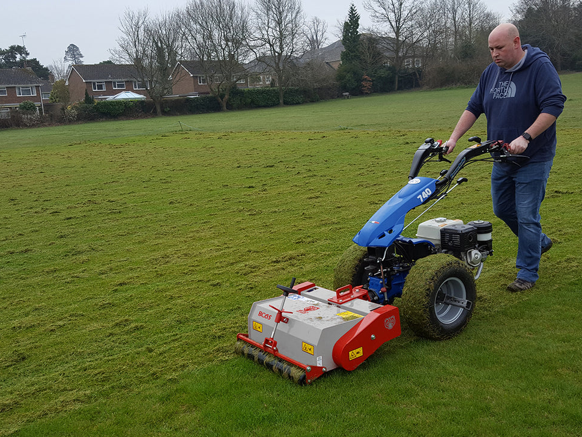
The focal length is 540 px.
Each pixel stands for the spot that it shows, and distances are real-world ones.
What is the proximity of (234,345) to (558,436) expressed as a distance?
7.98 ft

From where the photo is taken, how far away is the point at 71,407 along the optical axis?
12.3ft

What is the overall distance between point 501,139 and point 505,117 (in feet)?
0.67

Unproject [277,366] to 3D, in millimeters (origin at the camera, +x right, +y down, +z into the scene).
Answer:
(-100, 1061, 3903)

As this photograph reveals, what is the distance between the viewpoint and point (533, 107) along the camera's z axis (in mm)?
5002

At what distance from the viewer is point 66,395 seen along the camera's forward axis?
12.8ft

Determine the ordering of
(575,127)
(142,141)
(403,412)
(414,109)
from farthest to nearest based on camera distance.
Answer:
(414,109) > (142,141) > (575,127) > (403,412)

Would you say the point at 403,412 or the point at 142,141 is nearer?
the point at 403,412

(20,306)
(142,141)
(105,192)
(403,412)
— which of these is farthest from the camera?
(142,141)

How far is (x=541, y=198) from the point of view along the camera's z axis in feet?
17.0

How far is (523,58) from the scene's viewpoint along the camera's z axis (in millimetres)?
4984

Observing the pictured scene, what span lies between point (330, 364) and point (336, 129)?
20.5 m

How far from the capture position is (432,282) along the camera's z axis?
4.14 meters

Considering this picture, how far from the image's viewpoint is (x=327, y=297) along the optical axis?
432 cm

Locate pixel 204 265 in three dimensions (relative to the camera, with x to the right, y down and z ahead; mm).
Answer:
(-1093, 592, 6846)

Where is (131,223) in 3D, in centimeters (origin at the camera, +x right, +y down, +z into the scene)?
(-276, 8, 936)

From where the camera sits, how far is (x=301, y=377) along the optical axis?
146 inches

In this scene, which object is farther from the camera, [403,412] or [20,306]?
[20,306]

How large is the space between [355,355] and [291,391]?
51 centimetres

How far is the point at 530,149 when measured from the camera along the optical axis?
16.7 ft

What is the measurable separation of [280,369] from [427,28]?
7557 cm

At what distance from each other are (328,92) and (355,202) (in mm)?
59538

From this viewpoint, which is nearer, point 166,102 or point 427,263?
point 427,263
